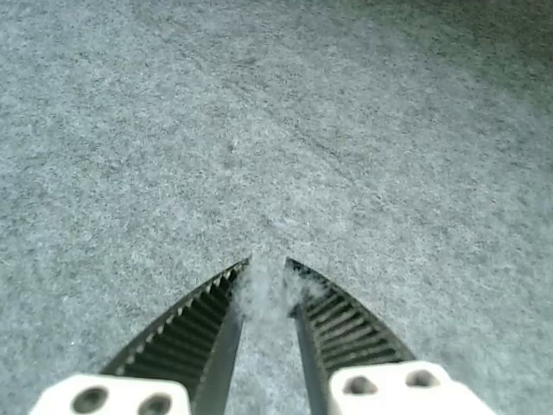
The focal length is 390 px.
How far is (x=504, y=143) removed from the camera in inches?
9.91

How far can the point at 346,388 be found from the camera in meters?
0.077

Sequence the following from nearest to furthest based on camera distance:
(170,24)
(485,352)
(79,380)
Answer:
(79,380) < (485,352) < (170,24)

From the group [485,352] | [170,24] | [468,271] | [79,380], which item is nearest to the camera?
[79,380]

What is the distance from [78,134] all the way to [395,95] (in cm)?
20.0

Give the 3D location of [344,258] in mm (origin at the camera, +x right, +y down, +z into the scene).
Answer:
(35, 26, 199)

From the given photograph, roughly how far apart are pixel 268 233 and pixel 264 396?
76mm

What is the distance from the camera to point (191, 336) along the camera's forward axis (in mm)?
95

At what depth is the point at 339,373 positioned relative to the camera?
0.079m

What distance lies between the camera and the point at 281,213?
20.9 cm

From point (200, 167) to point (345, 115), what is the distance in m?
0.099

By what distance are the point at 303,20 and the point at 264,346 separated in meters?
0.239

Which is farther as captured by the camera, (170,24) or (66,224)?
(170,24)

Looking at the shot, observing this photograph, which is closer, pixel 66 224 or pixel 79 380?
pixel 79 380

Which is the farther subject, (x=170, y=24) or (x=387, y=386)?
(x=170, y=24)

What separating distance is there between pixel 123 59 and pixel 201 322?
0.215 m

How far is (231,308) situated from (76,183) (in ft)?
0.453

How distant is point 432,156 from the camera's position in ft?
0.787

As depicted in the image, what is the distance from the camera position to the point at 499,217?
222mm

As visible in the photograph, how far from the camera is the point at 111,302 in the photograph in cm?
17.8

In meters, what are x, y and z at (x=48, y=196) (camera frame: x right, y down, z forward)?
(-0.117, -0.006, 0.201)

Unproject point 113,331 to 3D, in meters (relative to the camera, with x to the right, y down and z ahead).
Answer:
(-0.071, 0.054, 0.171)

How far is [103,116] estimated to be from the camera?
231 mm
